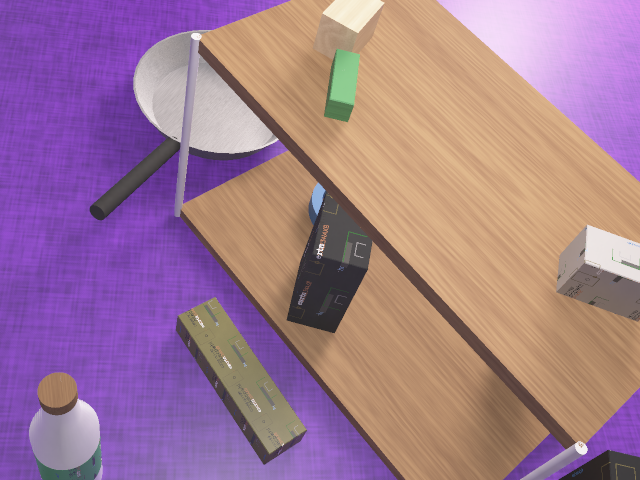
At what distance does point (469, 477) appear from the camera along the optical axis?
85.9 cm

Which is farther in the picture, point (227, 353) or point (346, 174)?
point (227, 353)

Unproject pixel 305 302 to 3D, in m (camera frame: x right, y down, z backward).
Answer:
(-0.017, 0.073, -0.876)

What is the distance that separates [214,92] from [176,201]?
0.768 ft

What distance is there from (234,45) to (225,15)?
512 millimetres

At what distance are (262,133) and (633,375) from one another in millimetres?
640

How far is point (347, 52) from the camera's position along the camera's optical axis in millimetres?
738

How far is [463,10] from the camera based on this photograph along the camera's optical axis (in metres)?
1.369

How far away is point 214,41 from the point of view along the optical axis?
74.3 cm

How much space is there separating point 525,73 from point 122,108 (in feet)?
2.272

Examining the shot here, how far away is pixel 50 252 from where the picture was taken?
92.0cm

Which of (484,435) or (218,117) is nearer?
(484,435)

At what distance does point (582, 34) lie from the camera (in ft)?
4.619

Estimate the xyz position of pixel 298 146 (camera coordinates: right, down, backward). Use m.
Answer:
(-0.020, -0.087, -0.693)

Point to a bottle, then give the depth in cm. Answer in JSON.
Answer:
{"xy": [65, 432], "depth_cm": 63.5}

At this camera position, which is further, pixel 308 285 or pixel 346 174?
pixel 308 285

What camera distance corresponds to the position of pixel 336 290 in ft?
2.765

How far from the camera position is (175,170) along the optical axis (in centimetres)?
102.9
